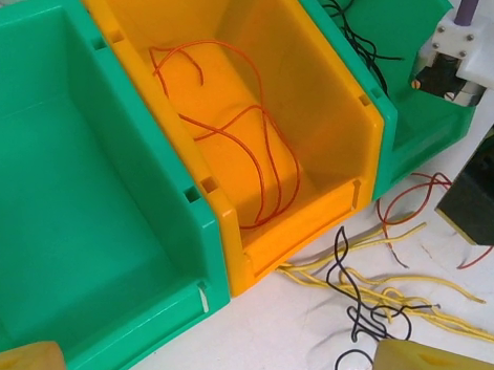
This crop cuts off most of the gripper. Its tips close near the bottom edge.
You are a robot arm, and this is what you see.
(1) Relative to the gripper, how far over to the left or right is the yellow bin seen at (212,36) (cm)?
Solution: left 0.3 centimeters
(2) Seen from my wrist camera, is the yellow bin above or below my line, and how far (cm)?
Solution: up 5.5 centimeters
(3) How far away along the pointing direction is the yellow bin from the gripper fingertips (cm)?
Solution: 26.4 centimeters
